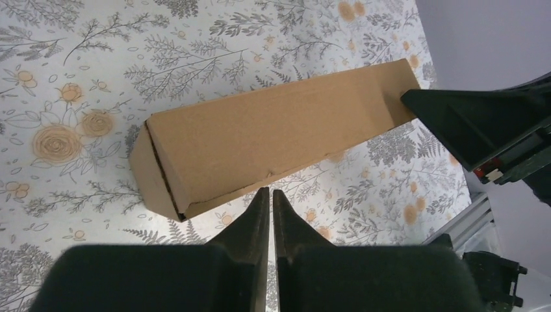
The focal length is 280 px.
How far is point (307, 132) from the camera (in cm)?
19.5
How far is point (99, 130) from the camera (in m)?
0.30
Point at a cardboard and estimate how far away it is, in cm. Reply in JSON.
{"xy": [219, 146], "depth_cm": 16.3}
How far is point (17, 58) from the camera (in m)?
0.27
